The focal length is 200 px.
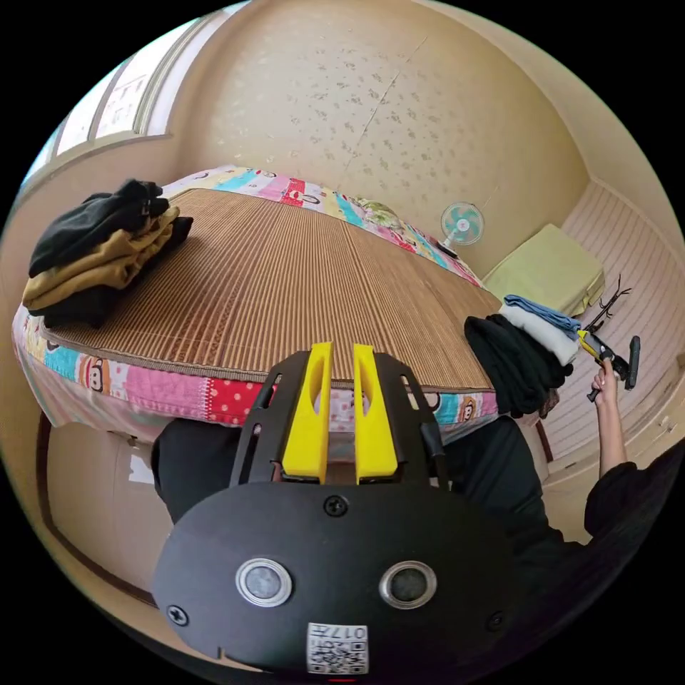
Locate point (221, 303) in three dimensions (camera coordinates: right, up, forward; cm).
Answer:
(-20.1, 7.5, 28.4)

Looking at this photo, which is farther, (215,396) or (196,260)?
(196,260)

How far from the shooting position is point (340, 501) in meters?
0.048

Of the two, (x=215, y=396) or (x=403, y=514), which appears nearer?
(x=403, y=514)

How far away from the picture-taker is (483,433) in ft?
1.408

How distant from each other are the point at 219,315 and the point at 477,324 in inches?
24.68

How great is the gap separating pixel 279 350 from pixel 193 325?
0.135 m

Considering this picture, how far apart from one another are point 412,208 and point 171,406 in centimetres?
185.4

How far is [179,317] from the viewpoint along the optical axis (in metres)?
0.235

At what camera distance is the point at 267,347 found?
0.273 meters

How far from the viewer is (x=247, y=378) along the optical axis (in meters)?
0.232

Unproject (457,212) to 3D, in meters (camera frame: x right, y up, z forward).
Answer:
(0.853, 1.051, 1.190)

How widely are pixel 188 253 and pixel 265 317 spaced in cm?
25.3

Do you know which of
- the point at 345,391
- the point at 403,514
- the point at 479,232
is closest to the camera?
the point at 403,514

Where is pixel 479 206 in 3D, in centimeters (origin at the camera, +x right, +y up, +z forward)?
(119.7, 128.8, 128.9)

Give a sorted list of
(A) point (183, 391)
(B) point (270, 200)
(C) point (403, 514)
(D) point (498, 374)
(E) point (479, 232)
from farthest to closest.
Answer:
(E) point (479, 232), (B) point (270, 200), (D) point (498, 374), (A) point (183, 391), (C) point (403, 514)

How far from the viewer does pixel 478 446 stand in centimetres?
41.7

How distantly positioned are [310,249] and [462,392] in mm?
523

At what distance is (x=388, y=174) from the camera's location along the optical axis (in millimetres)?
1146

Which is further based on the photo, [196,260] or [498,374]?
[498,374]

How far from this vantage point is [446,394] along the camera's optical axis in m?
0.375

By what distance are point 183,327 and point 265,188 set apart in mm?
948

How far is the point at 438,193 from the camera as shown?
49.12 inches
